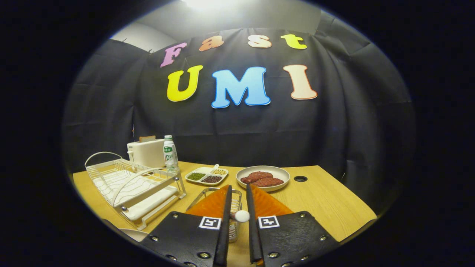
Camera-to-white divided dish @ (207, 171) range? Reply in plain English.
Close to 19.8 inches.
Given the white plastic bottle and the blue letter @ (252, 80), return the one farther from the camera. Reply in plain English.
the blue letter
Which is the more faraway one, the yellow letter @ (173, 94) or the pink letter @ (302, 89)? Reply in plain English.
The yellow letter is the more distant one.
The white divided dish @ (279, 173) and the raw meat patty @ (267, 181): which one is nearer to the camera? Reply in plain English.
The raw meat patty is closer to the camera.
